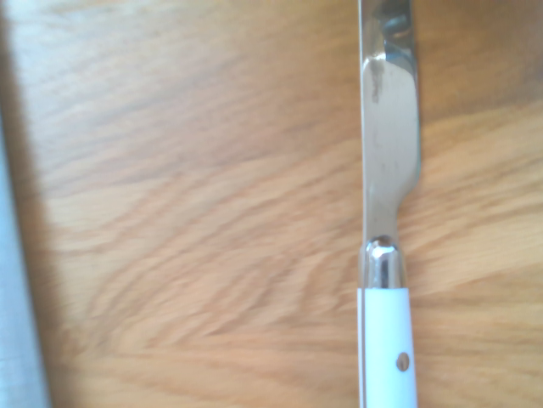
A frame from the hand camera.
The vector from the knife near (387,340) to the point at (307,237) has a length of 4.0 centimeters.
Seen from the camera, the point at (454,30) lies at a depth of 17.2 centimeters.
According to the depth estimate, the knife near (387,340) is 15.8 centimeters from the camera.
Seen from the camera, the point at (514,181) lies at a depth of 16.9 centimeters.
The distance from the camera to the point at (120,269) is 17.1 centimeters.
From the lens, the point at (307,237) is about 17.0 centimeters away.
